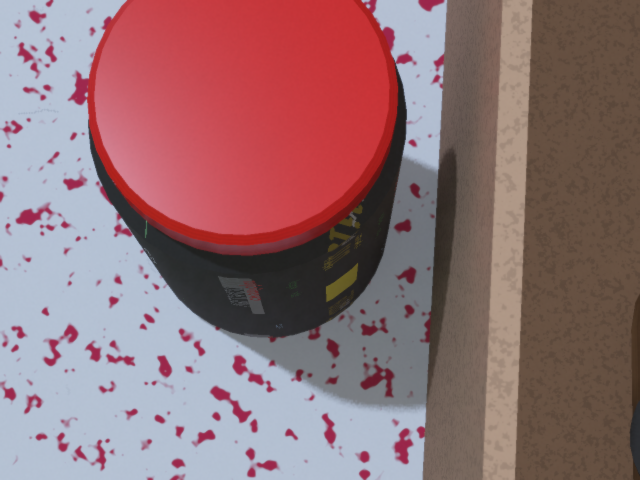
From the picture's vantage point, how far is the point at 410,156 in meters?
0.430

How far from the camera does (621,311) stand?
416 millimetres

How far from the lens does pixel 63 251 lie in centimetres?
42.4

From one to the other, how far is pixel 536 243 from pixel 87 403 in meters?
0.151

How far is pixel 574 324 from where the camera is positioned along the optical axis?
0.415 metres

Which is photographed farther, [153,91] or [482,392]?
[153,91]

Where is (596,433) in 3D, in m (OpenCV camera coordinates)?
(0.085, 0.060, 0.408)

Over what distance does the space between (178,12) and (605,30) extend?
186 mm

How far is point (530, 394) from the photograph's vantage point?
41.0 centimetres

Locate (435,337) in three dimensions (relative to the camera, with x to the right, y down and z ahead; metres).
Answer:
(0.034, 0.029, 0.390)

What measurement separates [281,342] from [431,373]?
50 millimetres

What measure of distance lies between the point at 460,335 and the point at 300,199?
0.051 metres

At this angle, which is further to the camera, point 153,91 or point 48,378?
point 48,378

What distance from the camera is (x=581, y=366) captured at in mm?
412

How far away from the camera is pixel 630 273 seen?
1.372 ft

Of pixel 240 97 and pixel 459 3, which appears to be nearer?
pixel 240 97

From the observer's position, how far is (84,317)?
420 millimetres
